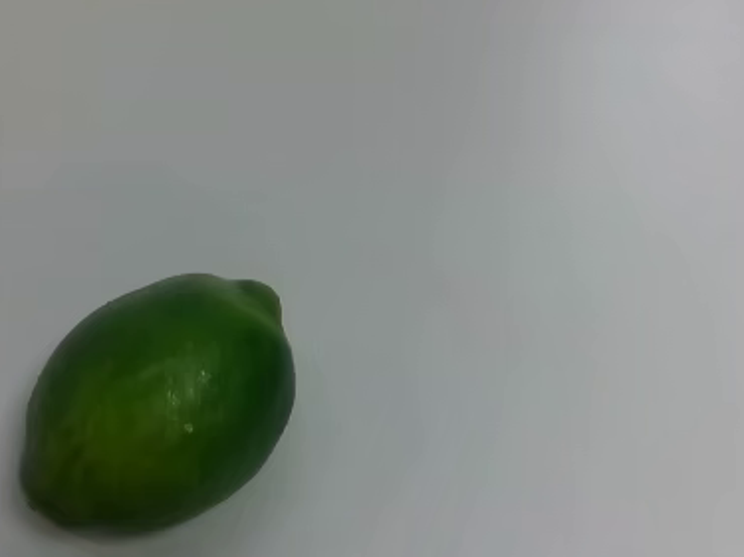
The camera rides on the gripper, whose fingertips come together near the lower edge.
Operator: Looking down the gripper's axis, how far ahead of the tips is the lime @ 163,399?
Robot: 19.5 cm
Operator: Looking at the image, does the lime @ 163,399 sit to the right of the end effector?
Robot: no
